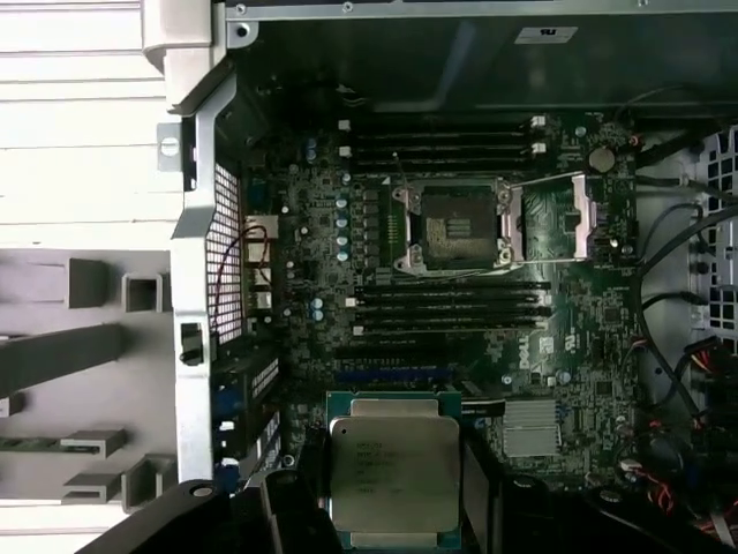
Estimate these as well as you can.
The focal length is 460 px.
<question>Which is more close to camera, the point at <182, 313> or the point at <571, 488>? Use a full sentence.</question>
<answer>Of the point at <182, 313> and the point at <571, 488>, the shallower in depth is the point at <182, 313>.</answer>
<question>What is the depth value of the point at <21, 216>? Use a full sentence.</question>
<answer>Relative to the camera, the point at <21, 216> sits at a depth of 381 millimeters.</answer>
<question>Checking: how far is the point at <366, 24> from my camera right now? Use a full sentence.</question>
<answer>The camera's distance to the point at <366, 24> comes out to 219 millimeters.</answer>
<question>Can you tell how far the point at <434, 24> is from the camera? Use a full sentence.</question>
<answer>From the lens, the point at <434, 24> is about 223 millimeters away.</answer>
